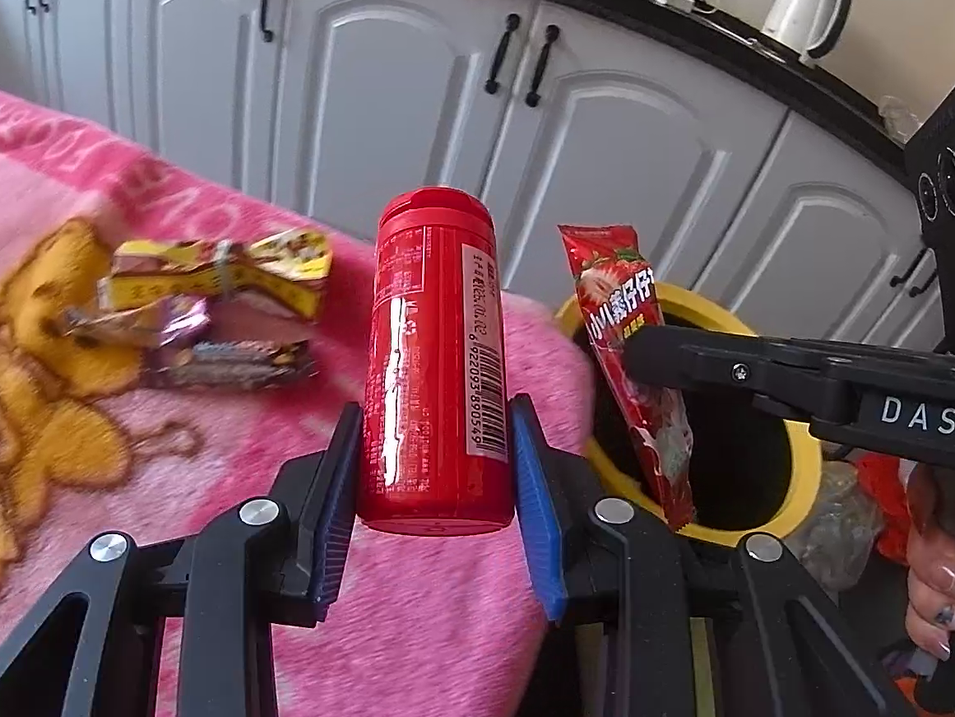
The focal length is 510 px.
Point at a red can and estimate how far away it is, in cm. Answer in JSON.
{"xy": [437, 418], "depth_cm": 10.2}
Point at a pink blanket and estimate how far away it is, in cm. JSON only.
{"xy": [20, 198], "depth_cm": 28.2}
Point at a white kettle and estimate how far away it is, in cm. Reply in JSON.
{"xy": [811, 9], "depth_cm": 68.7}
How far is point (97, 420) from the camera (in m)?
0.190
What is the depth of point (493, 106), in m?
0.720
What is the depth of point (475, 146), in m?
0.771
